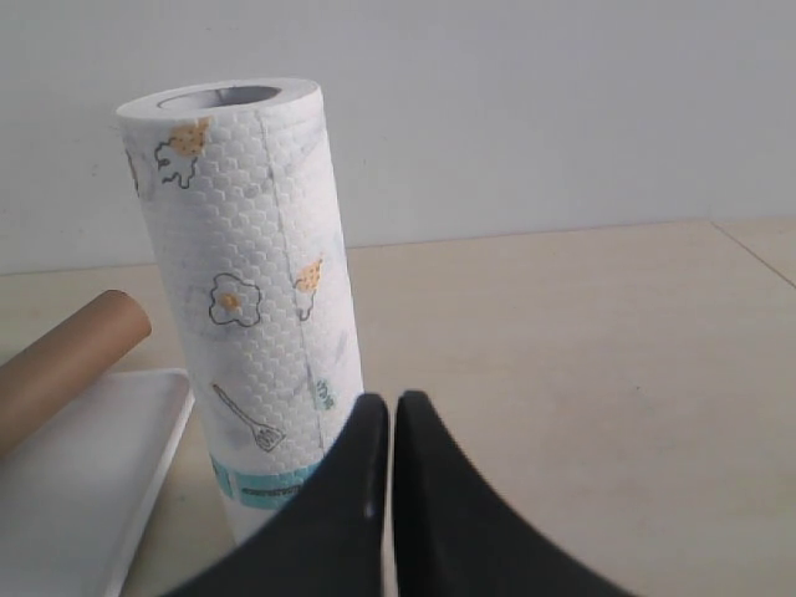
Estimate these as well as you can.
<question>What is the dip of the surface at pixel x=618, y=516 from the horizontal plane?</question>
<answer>0 deg.</answer>
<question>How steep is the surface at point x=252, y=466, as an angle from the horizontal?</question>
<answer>88 deg.</answer>
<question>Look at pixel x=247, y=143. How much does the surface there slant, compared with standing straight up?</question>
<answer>2 deg.</answer>
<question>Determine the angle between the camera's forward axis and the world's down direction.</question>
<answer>61 deg.</answer>
